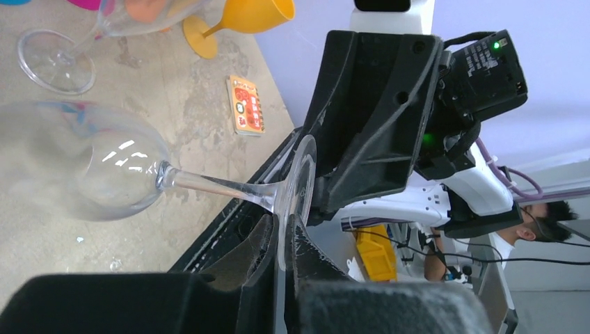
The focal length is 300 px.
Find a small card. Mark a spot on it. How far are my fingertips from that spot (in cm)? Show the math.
Where the fingertips would meet: at (283, 220), depth ≈ 14.8 cm
Small card: at (245, 104), depth ≈ 57.2 cm
Forward = object depth - fingertip depth = 57.2 - 14.8 = 42.4 cm
Right of the fingertips ≈ -9.6 cm
Down from the fingertips ≈ -15.0 cm
Total distance = √(forward² + right² + down²) = √(42.4² + (-9.6)² + (-15.0)²) = 46.0 cm
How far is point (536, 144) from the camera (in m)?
0.677
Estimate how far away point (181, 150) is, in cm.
42.8
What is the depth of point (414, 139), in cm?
19.3
